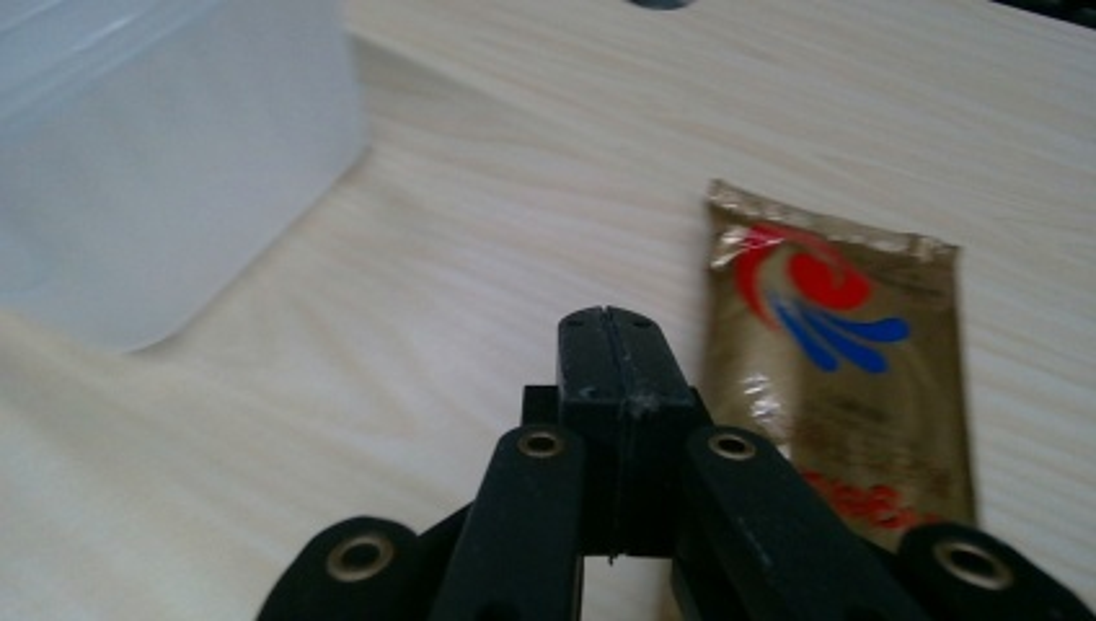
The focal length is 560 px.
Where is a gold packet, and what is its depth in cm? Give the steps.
Position in the image: (831, 363)
Edges: (706, 364), (960, 364)
Apparent size = 960 - 706 = 254 px
Actual size: about 8.8 cm
Distance from the camera = focal length * actual size / apparent size = 560 * 8.8 / 254 = 19.4 cm
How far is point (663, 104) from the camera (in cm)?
25.7
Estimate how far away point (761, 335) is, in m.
0.196
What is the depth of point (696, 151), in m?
0.243
